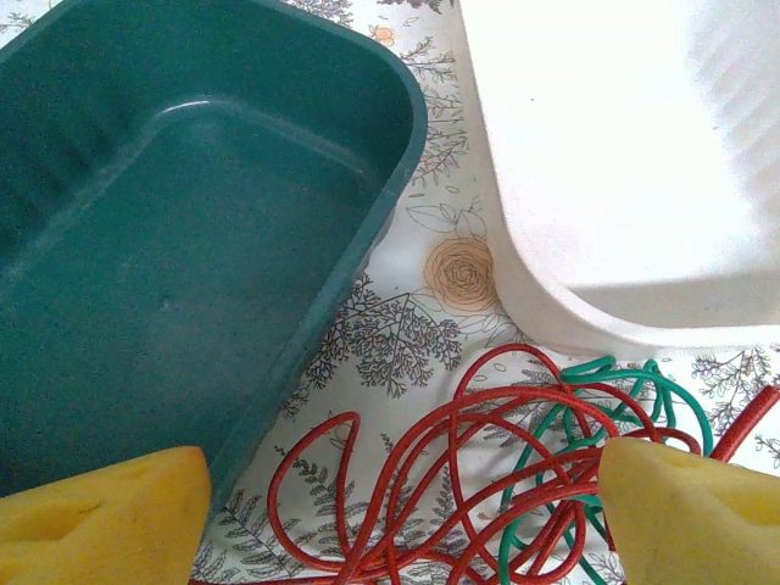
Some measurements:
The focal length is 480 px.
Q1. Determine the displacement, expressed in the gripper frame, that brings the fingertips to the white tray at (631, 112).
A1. right: 13.0 centimetres, up: 4.8 centimetres, forward: 21.2 centimetres

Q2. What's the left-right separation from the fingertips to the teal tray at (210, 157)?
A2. left: 9.6 centimetres

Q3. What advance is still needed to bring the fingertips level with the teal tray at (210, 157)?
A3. 17.5 centimetres

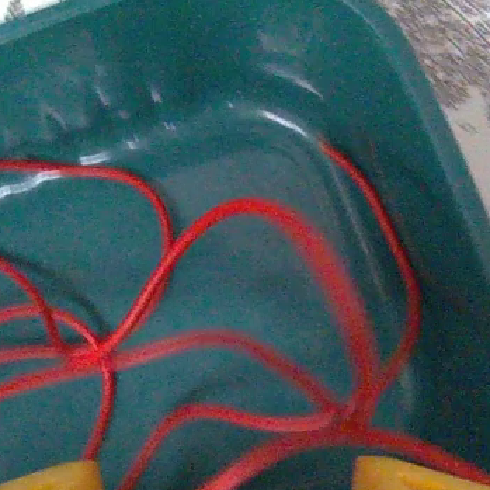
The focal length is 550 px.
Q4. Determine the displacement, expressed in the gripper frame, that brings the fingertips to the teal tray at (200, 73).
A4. left: 0.7 centimetres, up: 5.7 centimetres, forward: 11.4 centimetres

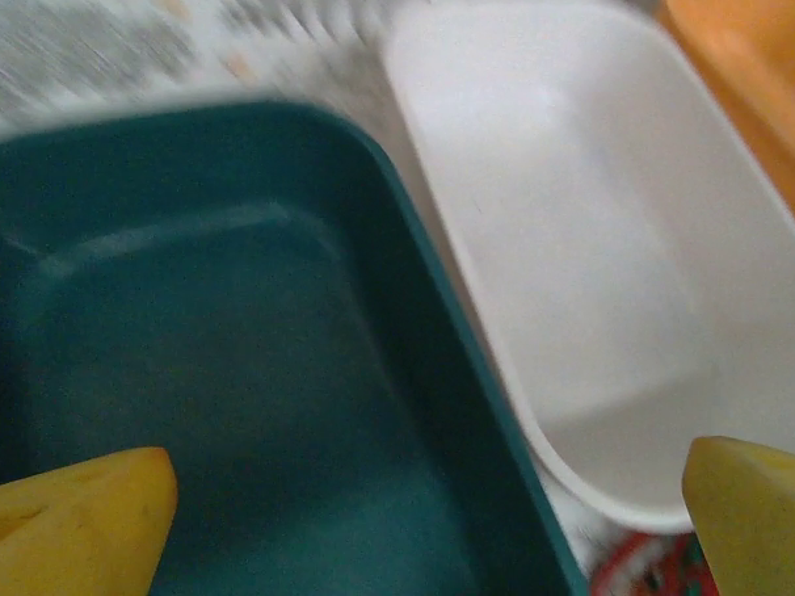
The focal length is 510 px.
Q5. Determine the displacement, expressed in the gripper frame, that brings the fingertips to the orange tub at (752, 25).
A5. right: 22.3 centimetres, up: 7.8 centimetres, forward: 31.4 centimetres

